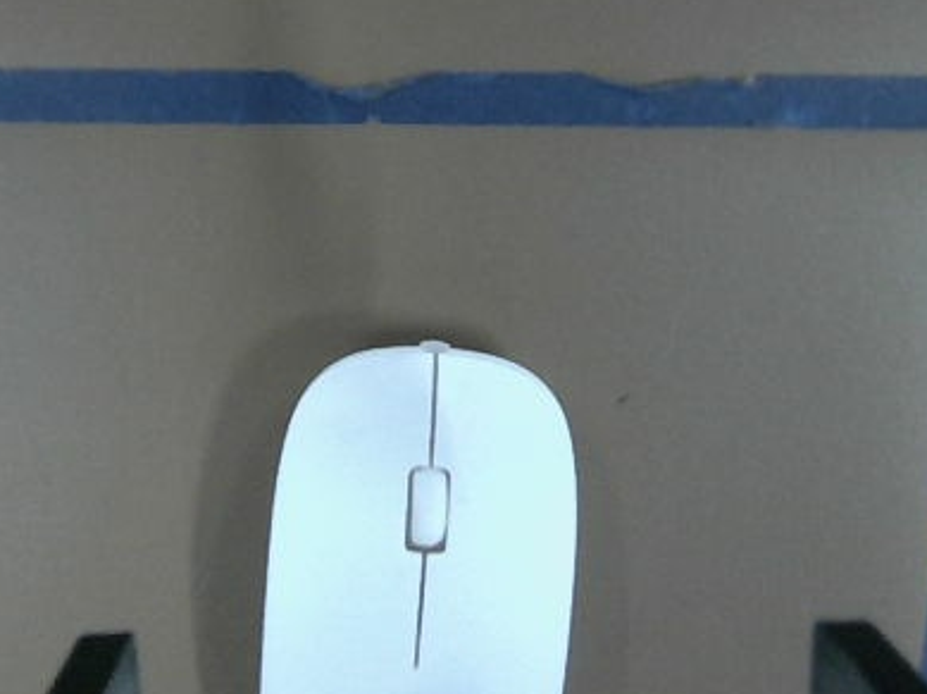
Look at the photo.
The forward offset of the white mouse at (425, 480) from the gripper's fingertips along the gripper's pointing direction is 3.8 centimeters.
